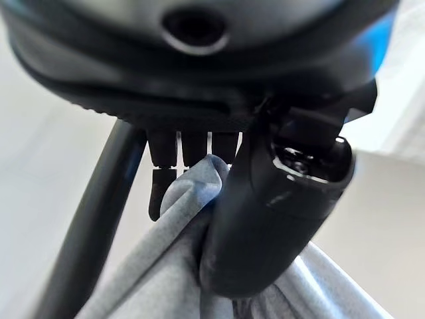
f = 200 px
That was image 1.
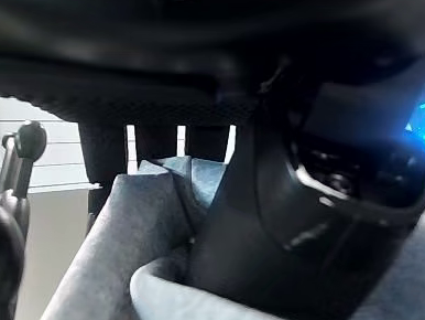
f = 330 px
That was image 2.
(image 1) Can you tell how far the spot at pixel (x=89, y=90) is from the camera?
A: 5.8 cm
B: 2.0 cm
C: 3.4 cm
A: 5.8 cm
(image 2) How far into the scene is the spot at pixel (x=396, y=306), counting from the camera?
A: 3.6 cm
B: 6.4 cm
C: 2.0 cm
B: 6.4 cm
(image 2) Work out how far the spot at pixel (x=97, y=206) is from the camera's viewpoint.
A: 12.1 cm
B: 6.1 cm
A: 12.1 cm
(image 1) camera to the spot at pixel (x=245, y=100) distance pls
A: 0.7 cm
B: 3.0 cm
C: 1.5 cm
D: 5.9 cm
D: 5.9 cm
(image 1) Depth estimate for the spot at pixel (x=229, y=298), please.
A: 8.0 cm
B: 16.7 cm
A: 8.0 cm
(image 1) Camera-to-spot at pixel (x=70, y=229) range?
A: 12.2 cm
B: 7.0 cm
B: 7.0 cm
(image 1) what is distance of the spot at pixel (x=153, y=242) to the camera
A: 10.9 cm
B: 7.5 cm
B: 7.5 cm
